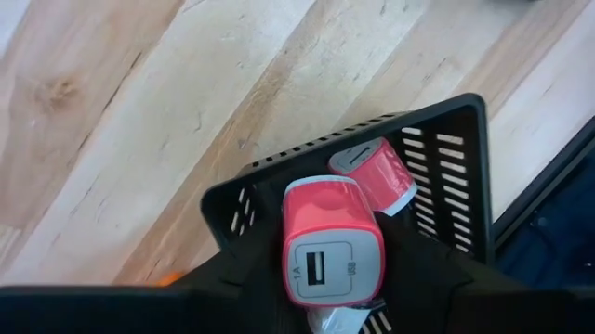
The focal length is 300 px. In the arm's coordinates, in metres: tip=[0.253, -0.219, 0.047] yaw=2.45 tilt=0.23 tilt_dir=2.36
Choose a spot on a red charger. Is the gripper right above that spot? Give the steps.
Red charger: at (332, 246)
Going straight down, the gripper lands at: (328, 222)
Gap right in the picture ≈ -0.007 m
Gap up in the picture ≈ 0.008 m (as if seen from straight overhead; perspective puts the point's pixel below the landing spot)
Picture right, in the arm's axes = (cos(yaw), sin(yaw)) = (cos(2.45), sin(2.45)) = (-0.770, 0.638)
Picture up, in the arm's axes = (-sin(yaw), cos(yaw)) = (-0.638, -0.770)
Move = gap right × picture right + gap up × picture up = -0.007 × (-0.770, 0.638) + 0.008 × (-0.638, -0.770) = (0.000, -0.011) m
Target = tip + move = (0.253, -0.219) + (0.000, -0.011) = (0.253, -0.230) m
Length of the move = √(0.000² + (-0.011)²) = 0.011 m
Lined up (within 0.02 m)? 0.011 < 0.02, so yes
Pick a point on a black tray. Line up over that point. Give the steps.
Black tray: at (446, 176)
Going straight down, the gripper lands at: (328, 222)
Gap right in the picture ≈ 0.068 m
Gap up in the picture ≈ 0.001 m
Picture right, in the arm's axes = (cos(yaw), sin(yaw)) = (cos(2.45), sin(2.45)) = (-0.770, 0.638)
Picture up, in the arm's axes = (-sin(yaw), cos(yaw)) = (-0.638, -0.770)
Move = gap right × picture right + gap up × picture up = 0.068 × (-0.770, 0.638) + 0.001 × (-0.638, -0.770) = (-0.053, 0.043) m
Target = tip + move = (0.253, -0.219) + (-0.053, 0.043) = (0.200, -0.176) m
Length of the move = √((-0.053)² + 0.043²) = 0.068 m
Lined up before moving (within 0.02 m)? 0.068 ≥ 0.02, so no
